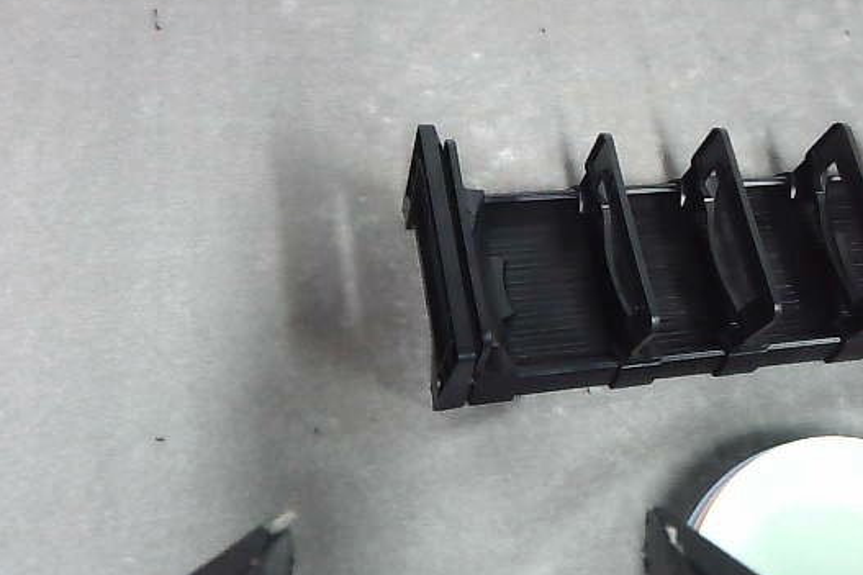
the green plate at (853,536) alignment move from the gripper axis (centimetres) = right: 21, down: 16
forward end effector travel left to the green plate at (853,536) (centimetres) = 24
